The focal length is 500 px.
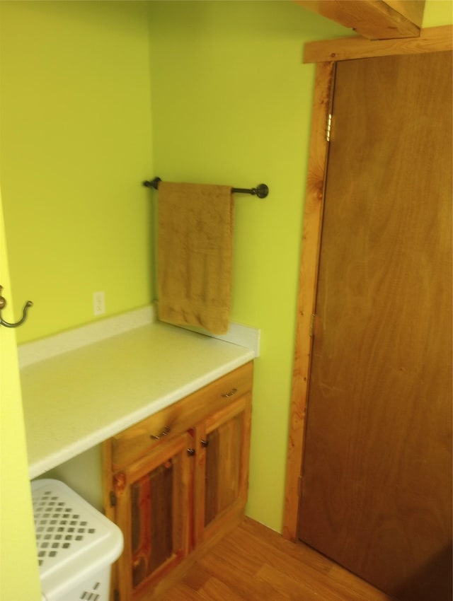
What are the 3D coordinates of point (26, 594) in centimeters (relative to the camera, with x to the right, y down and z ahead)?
(-44, 65, 109)

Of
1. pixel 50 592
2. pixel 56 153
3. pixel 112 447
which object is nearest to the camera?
pixel 50 592

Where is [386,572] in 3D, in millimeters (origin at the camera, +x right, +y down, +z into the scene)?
(612, 1038, 1894)

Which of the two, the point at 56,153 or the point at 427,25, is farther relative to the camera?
the point at 56,153

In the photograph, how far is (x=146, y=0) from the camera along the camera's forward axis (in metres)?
2.01

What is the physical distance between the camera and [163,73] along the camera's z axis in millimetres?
2070

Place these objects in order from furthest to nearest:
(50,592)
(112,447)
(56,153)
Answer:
(56,153) > (112,447) > (50,592)

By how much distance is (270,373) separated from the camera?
6.78 ft

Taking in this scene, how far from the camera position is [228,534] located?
2.20 metres

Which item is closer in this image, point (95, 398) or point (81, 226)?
point (95, 398)

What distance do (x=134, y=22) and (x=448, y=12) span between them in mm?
1213

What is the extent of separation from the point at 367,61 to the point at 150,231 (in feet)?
3.82

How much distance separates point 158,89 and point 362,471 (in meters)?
1.75

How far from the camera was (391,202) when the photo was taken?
5.20ft

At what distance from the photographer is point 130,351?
203 cm

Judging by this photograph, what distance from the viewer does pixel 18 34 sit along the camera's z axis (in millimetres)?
1647

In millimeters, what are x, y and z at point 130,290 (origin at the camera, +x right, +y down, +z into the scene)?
(-435, -47, 2252)

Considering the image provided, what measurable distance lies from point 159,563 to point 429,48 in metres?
1.94

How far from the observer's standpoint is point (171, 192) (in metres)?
2.04

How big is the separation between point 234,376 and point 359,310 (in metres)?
0.57

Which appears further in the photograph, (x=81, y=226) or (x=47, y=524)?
(x=81, y=226)

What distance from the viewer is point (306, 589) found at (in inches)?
76.6

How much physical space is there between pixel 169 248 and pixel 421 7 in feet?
4.02
